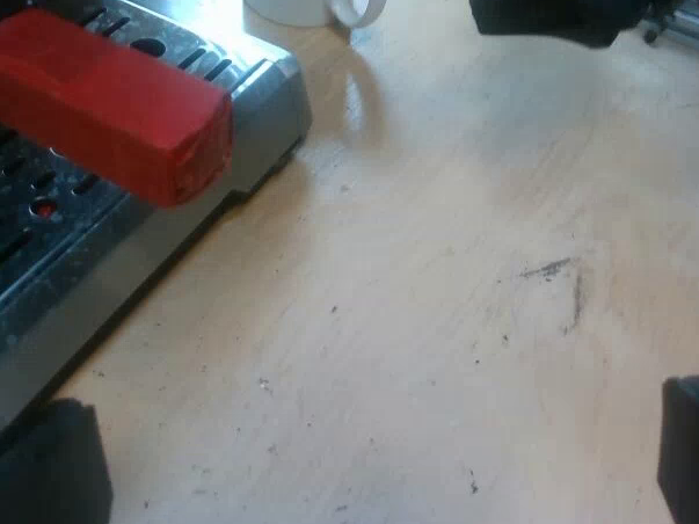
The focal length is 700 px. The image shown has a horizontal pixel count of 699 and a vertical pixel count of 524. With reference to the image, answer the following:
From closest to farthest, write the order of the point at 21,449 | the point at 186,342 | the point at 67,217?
the point at 21,449 < the point at 67,217 < the point at 186,342

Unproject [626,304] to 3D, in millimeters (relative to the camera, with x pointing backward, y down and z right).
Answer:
(-363, 22, 143)

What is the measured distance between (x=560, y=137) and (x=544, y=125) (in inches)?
0.53

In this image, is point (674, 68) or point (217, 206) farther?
point (674, 68)

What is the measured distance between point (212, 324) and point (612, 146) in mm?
277

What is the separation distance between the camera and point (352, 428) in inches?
11.86

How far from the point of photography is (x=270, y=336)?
12.86 inches

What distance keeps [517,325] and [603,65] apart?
0.251 meters

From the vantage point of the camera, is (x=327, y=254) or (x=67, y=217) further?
(x=327, y=254)

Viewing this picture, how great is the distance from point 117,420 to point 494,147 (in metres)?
0.268

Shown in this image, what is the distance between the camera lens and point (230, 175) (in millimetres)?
347

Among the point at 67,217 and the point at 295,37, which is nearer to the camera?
the point at 67,217

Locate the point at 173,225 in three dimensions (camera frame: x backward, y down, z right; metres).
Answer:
(-0.317, -0.016, -0.079)

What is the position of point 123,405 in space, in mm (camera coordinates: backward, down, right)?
(-297, 60, -95)

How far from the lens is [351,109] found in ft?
1.446

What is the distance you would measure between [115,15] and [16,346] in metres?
0.201

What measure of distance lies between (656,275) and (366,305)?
161mm

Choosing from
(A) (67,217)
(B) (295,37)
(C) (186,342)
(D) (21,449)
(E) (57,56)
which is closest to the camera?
(D) (21,449)

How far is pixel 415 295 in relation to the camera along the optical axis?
352 mm

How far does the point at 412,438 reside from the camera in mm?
301

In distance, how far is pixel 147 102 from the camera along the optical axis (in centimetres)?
12.7

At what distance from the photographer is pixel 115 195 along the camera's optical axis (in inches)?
11.72

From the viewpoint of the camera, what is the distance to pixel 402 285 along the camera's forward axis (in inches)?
13.96
